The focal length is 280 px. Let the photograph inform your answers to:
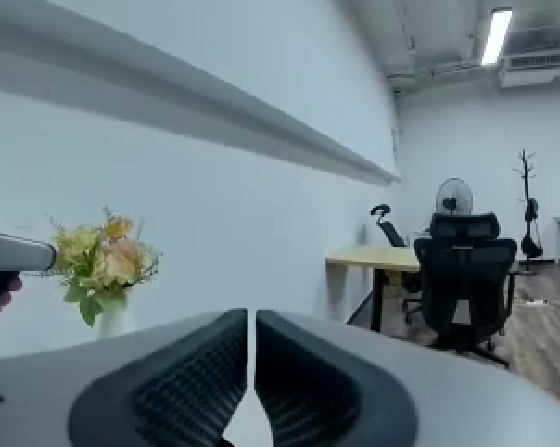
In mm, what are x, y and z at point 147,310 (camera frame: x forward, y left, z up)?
(751, 371, -259)

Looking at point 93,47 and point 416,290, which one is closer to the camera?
point 93,47

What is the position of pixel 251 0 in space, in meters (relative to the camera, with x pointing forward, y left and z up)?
(0.843, 0.099, 0.835)

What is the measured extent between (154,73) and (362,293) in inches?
101.71

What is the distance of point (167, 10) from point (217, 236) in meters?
0.734

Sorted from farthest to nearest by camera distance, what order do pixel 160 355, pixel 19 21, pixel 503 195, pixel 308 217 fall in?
pixel 503 195, pixel 308 217, pixel 19 21, pixel 160 355

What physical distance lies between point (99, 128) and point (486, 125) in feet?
15.044

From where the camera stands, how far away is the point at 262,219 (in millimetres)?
1222

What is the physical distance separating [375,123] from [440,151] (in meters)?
1.861

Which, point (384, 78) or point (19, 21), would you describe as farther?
point (384, 78)

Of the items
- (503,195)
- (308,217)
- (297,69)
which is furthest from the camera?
(503,195)

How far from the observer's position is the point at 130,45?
0.512 metres

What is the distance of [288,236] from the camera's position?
1.421 metres

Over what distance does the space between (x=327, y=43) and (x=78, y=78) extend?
4.911 ft

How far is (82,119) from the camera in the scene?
54.3cm

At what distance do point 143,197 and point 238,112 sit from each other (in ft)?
1.769

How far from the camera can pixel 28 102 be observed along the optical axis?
42.9 centimetres

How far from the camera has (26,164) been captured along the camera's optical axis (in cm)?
44.9

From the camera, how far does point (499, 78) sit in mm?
3059

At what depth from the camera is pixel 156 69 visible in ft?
2.123

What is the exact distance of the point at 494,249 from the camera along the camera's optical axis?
3.807 feet

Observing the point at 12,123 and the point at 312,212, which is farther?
the point at 312,212

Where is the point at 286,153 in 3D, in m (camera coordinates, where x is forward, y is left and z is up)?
(1.383, -0.035, 0.354)
